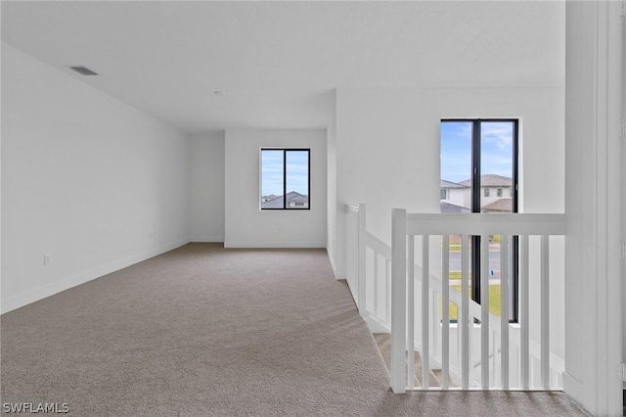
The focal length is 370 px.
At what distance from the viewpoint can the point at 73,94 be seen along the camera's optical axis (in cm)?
439

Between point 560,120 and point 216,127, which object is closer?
point 560,120

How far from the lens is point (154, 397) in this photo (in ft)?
6.29

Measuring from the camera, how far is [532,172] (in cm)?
475

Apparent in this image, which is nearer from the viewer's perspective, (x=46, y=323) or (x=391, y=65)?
(x=46, y=323)

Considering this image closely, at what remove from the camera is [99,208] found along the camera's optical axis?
4930mm

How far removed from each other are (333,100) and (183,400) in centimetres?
438

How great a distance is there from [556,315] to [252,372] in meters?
4.01

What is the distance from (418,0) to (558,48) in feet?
5.88

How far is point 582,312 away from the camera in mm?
1763

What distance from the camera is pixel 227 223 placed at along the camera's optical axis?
25.9ft

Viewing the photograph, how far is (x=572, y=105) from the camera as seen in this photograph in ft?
6.07

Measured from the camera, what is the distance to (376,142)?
15.8ft

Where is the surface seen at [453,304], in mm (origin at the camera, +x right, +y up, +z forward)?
(1763, -1210, 4613)

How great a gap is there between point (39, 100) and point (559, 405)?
4.99m

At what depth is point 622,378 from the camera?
167 centimetres

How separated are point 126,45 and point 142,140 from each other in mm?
3012

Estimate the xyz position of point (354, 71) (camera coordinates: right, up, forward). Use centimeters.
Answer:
(47, 153, 413)

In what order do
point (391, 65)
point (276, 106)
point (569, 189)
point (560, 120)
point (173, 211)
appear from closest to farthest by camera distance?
point (569, 189)
point (391, 65)
point (560, 120)
point (276, 106)
point (173, 211)

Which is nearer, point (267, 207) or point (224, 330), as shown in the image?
point (224, 330)

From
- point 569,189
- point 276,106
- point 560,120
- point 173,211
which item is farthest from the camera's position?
point 173,211

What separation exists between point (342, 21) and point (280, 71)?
52.2 inches

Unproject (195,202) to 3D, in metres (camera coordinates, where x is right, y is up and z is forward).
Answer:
(-2.72, 0.15, 8.48)
